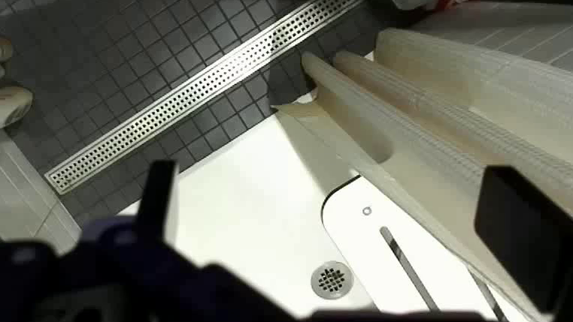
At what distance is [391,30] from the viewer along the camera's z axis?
4.426 ft

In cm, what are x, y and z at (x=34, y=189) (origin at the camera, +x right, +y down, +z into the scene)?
(-62.1, 7.1, 131.0)

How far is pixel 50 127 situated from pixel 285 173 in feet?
2.04

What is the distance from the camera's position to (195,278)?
94 millimetres

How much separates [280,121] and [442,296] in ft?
1.98

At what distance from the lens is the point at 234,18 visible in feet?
4.39

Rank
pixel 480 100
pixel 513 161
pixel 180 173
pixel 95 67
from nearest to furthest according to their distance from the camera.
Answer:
pixel 513 161 → pixel 480 100 → pixel 95 67 → pixel 180 173

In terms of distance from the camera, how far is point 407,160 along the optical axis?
0.80m

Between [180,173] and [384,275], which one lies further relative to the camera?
[180,173]

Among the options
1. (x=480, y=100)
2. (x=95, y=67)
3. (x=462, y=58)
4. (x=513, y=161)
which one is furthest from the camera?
(x=95, y=67)

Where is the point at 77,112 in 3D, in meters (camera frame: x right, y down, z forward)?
(-0.527, -0.123, 1.345)

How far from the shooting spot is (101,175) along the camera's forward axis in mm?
1407

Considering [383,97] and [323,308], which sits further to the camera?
[323,308]

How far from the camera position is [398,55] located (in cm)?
122.7

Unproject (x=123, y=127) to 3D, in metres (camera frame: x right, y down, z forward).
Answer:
(-0.417, -0.084, 1.375)

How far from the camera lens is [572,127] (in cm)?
62.5

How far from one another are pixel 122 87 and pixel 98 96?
6.5 cm

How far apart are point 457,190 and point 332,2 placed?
2.749ft

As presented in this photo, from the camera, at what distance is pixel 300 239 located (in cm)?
154.8

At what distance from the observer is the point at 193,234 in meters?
1.50

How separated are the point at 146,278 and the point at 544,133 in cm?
66.3

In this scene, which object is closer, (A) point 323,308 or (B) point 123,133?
(B) point 123,133

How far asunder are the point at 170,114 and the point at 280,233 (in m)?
0.45
